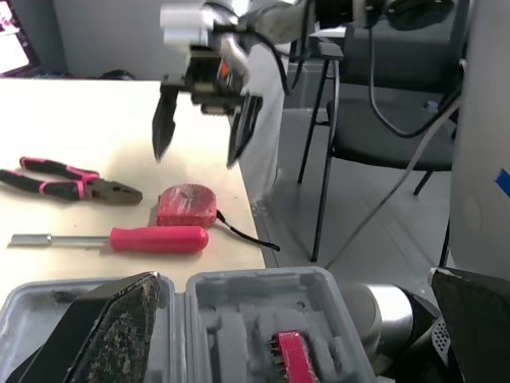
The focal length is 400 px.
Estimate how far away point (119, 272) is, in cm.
33.2
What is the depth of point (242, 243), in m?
0.375
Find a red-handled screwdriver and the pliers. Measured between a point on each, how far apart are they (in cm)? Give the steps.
Red-handled screwdriver: at (151, 238), depth ≈ 35.5 cm
Pliers: at (86, 186), depth ≈ 40.7 cm
Difference across the image ≈ 9.8 cm
Depth difference = 40.7 - 35.5 = 5.2 cm
Distance = sqrt(difference across the image^2 + depth difference^2) = sqrt(9.8^2 + 5.2^2) = 11.1 cm
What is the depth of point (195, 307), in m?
0.290
